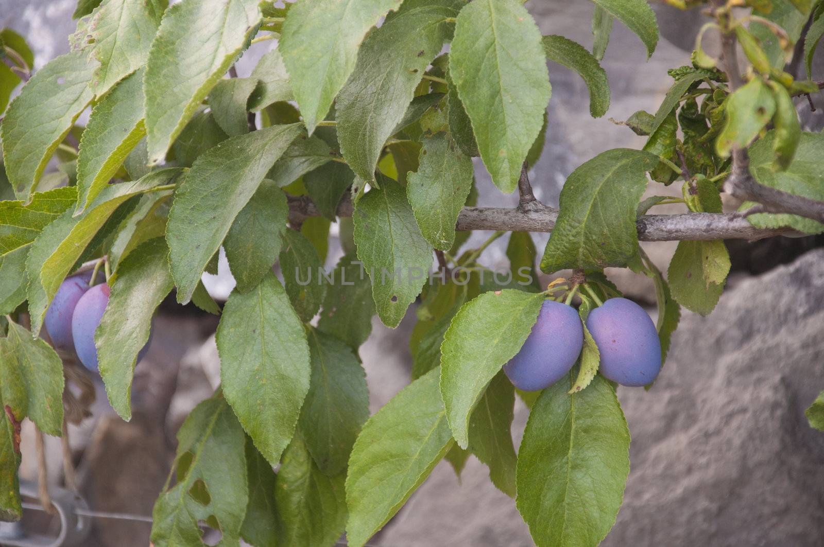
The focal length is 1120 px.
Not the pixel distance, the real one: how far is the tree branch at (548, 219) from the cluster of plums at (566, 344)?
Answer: around 62 mm
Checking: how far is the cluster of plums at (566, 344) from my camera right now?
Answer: around 463 mm
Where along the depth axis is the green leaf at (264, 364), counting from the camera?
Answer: around 492 mm
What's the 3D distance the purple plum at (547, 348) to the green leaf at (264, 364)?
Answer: around 125 mm
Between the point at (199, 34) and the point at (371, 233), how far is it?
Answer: around 113 mm
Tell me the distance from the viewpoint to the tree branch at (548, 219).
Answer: around 494 mm
